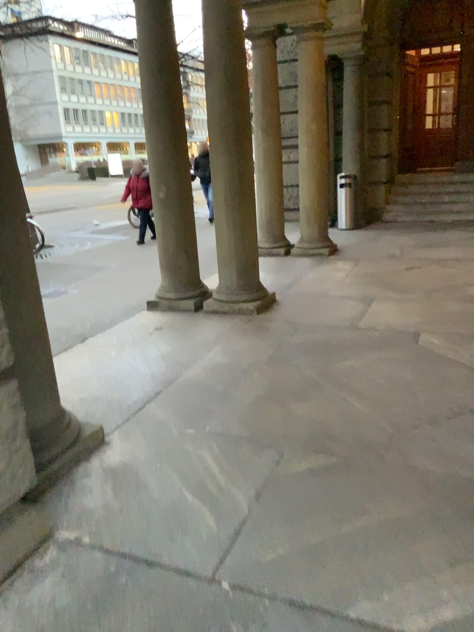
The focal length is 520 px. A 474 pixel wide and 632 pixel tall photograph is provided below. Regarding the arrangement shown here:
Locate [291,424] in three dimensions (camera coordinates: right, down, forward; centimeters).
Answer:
(31, 65, 293)

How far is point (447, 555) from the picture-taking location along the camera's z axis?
1931 millimetres

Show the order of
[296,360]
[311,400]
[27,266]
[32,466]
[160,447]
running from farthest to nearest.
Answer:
[296,360] > [311,400] > [160,447] > [27,266] > [32,466]

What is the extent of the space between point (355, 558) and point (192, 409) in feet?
4.81

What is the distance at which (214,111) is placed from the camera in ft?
15.6

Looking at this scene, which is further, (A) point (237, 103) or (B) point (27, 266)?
(A) point (237, 103)

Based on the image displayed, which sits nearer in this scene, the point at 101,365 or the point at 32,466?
the point at 32,466

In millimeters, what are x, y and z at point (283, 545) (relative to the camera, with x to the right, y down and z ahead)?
(185, 915, 2027)

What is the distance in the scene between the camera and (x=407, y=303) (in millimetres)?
4895

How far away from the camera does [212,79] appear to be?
184 inches

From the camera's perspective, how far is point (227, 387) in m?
3.48

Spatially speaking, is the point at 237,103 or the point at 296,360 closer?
the point at 296,360

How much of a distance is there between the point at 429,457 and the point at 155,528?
4.38ft

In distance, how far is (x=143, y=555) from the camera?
2.03 meters

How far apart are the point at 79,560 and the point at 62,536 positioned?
186mm

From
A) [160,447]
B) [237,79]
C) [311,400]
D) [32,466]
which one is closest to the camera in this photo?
[32,466]

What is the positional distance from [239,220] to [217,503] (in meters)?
3.11

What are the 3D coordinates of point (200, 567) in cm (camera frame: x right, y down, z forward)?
(-13, 96, 195)

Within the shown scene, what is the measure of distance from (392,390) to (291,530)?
143cm

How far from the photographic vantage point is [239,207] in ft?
16.0

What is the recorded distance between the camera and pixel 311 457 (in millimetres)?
2600

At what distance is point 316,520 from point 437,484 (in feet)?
1.99

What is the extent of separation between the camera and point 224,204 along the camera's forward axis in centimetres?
492
